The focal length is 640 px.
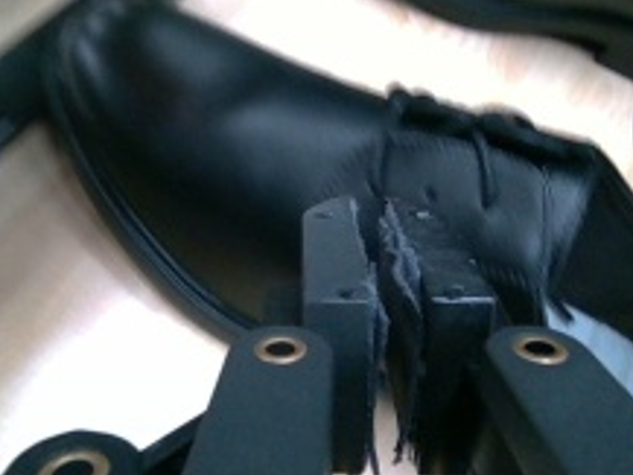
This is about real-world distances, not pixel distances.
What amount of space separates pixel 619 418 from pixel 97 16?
23.0 cm

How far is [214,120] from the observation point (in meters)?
0.218

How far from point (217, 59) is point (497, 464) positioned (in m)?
0.187

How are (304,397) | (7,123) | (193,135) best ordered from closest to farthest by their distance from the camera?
(304,397)
(193,135)
(7,123)

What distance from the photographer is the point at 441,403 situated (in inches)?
3.24

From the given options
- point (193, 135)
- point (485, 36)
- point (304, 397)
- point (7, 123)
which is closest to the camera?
point (304, 397)

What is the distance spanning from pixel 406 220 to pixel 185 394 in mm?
153

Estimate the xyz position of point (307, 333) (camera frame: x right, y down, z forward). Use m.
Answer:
(-0.001, 0.011, 0.074)

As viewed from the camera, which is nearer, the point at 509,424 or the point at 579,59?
the point at 509,424

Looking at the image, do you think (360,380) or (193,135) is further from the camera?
(193,135)

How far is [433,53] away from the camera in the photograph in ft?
1.156

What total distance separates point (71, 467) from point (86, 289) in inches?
7.29

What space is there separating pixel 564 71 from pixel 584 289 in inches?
7.64

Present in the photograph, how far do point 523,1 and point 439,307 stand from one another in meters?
0.332

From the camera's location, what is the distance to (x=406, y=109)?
197mm

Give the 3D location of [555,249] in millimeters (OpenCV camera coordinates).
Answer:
(68, 3, 182)

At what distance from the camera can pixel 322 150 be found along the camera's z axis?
206 millimetres

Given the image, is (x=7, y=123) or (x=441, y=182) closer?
(x=441, y=182)

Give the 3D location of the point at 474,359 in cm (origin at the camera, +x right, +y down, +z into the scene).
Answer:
(2.0, 1.6, 8.0)

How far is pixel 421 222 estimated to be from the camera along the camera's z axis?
10.1 centimetres

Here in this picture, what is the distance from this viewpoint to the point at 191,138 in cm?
21.9

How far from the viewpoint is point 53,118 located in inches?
9.70

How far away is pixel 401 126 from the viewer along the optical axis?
0.195 m
